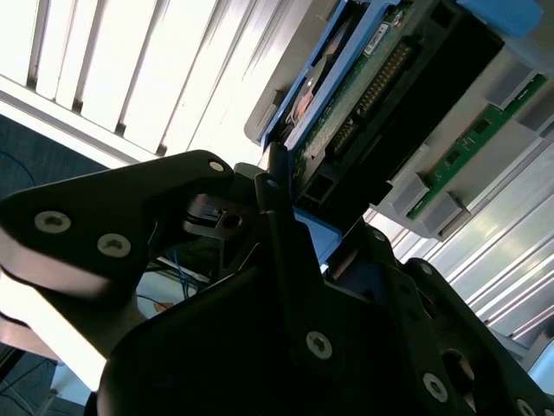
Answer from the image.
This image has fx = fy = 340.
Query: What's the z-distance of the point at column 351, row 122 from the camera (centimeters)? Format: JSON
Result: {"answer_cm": 11.1}
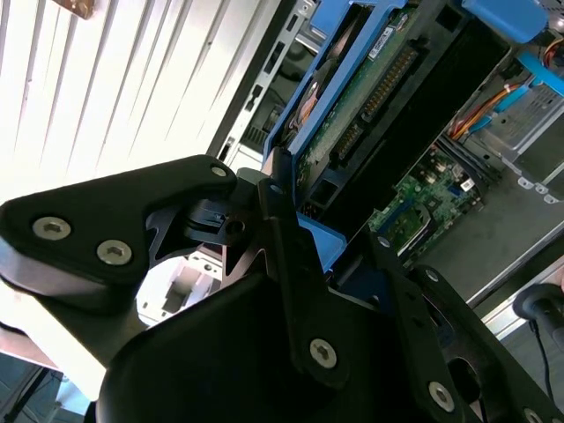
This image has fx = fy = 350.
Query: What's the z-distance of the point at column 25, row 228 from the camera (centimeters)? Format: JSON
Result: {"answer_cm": 6.5}
